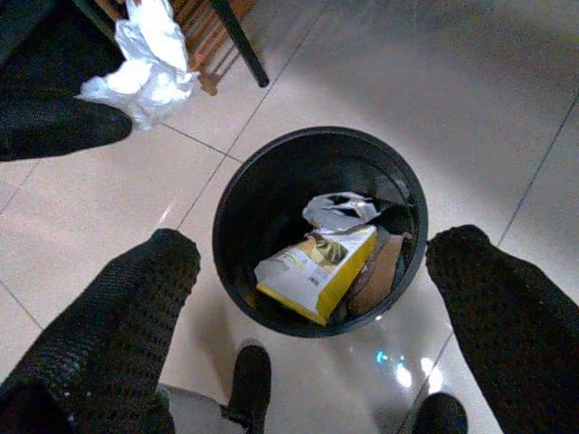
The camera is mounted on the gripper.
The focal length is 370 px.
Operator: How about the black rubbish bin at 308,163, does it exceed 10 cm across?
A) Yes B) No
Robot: A
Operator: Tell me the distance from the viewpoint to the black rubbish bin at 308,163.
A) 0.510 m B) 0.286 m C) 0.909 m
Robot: A
